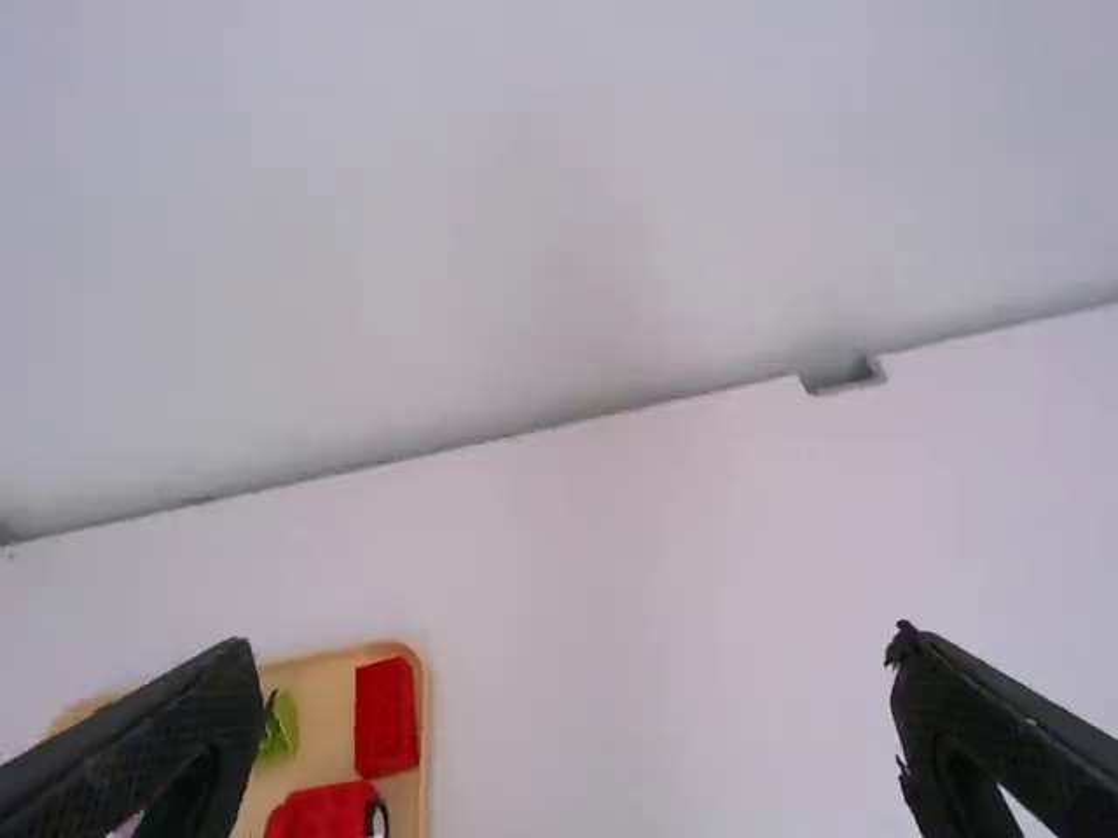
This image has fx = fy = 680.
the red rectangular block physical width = 3.7 centimeters
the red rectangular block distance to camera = 40.6 centimeters
